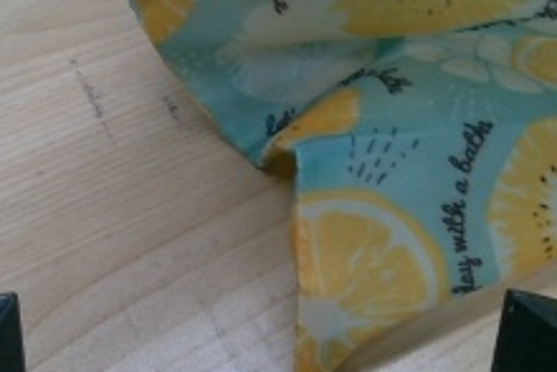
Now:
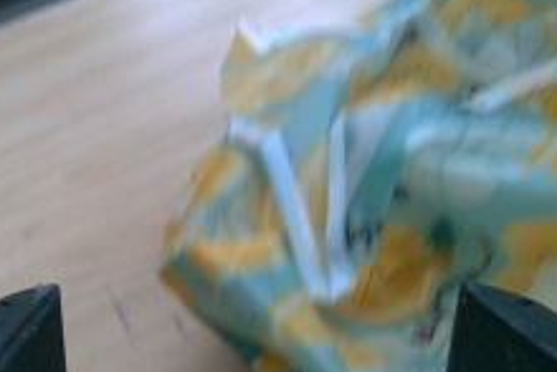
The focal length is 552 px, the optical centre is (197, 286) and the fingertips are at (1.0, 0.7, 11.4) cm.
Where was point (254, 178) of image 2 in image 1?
out of view
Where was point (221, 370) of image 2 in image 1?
[233, 165]
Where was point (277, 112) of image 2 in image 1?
out of view
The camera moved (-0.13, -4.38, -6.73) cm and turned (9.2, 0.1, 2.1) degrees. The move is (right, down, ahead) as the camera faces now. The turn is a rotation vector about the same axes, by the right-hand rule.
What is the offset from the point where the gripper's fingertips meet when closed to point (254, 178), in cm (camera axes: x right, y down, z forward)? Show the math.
Same point in image 1: out of view, so can't triangulate
Depth ≈ 16.7 cm
Right of the camera = (x - centre x) × depth / focal length = (254 - 197) × 16.7 / 552 = 1.7 cm
Down from the camera = (y - centre y) × depth / focal length = (178 - 286) × 16.7 / 552 = -3.3 cm
From the fingertips = (right, down, depth) - fingertips = (1.7, -3.3, 16.7) - (1.0, 0.7, 11.4) = (0.7, -4.0, 5.3) cm
Between the fingers? no
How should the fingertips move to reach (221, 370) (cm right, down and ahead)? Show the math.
Same point in image 1: (233, 165)
Lens distortion: small
With the camera's turn undone = (233, 165) rotated by (-9.2, -0.1, -2.1) degrees = (228, 254)
Shift in y = 254 - 370 = -116 px
Pixels from centre = 254 - 286 = -32 px
Depth = (focal length × move down - pixels from centre × move ahead) / shift = (552 × (-4.38) - (-32) × (-6.73)) / (-116) = (-2417.76 - 215.36) / (-116) = -2633.12 / (-116) = 22.7 cm
Right of the camera = (x - centre x) × depth / focal length = (221 - 197) × 22.7 / 552 = 1.0 cm
Down from the camera = (y - centre y) × depth / focal length = (370 - 286) × 22.7 / 552 = 3.5 cm
From the fingertips = (right, down, depth) - fingertips = (1.0, 3.5, 22.7) - (1.0, 0.7, 11.4) = (0.0, 2.8, 11.3) cm
Between the fingers? no
